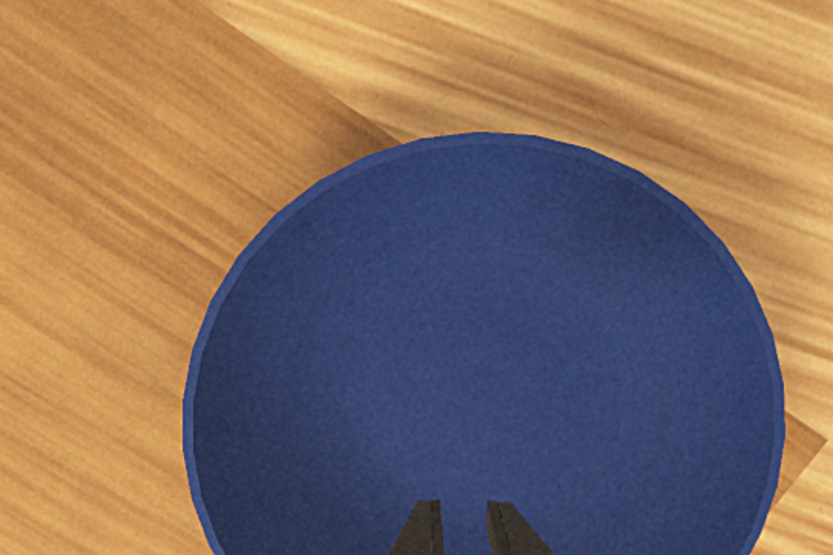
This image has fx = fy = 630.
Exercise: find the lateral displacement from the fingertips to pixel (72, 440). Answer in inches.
Left by 5.2 in.
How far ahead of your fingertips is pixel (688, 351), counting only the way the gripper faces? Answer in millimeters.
53 mm.
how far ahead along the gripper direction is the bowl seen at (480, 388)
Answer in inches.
2.7 in.
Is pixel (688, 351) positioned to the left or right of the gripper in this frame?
Right.
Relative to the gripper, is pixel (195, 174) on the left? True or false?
True.
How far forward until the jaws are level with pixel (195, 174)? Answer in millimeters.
73 mm.
